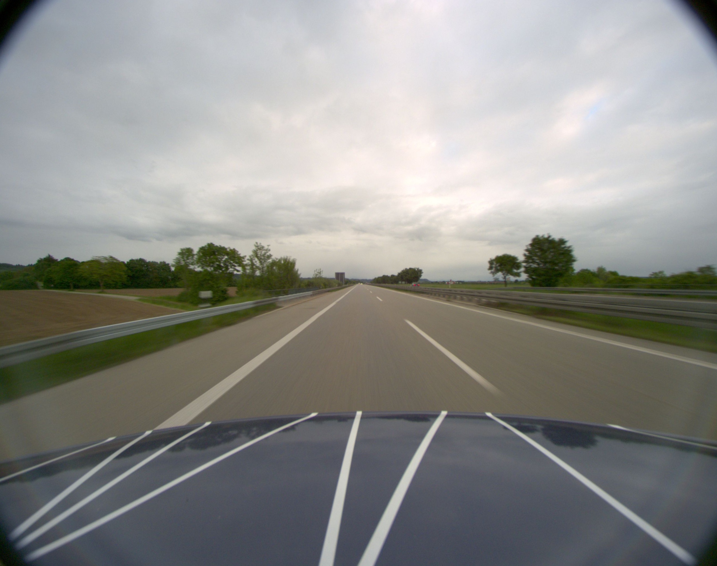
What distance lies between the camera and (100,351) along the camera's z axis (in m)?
5.62

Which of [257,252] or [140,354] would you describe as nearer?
[140,354]

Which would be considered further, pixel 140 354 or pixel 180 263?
pixel 180 263

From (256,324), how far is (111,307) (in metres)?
40.5

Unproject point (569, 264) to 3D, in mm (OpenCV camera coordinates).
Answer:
(33018, -3276, 39641)

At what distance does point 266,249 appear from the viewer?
4434 cm

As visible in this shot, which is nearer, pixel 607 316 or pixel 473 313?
pixel 607 316

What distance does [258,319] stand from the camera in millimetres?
12475

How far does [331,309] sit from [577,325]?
11883 mm

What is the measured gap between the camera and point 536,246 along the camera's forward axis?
135 feet

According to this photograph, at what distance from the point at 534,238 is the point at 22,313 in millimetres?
72612

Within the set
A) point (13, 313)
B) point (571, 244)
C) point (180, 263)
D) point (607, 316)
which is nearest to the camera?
point (607, 316)

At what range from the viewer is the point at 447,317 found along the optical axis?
1129cm

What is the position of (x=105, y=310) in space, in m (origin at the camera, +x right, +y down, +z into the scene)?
(-33.53, 3.20, 33.14)

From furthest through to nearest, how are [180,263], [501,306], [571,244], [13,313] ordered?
1. [180,263]
2. [571,244]
3. [13,313]
4. [501,306]

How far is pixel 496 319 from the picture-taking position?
10.5m

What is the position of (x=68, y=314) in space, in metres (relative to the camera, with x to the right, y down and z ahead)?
(-33.42, 3.34, 28.85)

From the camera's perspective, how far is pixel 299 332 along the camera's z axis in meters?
8.68

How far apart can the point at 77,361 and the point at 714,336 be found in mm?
12612

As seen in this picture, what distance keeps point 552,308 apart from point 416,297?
1569 centimetres

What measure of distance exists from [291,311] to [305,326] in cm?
591

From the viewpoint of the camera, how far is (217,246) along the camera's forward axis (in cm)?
5279

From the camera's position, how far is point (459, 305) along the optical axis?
1612cm
